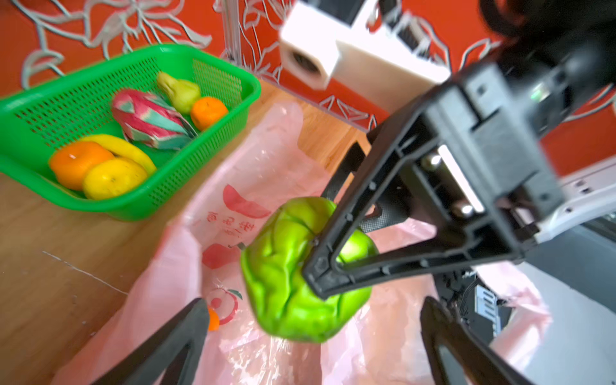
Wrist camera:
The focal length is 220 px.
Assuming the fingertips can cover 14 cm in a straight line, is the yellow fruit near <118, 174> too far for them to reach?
Yes.

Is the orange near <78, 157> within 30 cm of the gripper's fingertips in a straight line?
No.

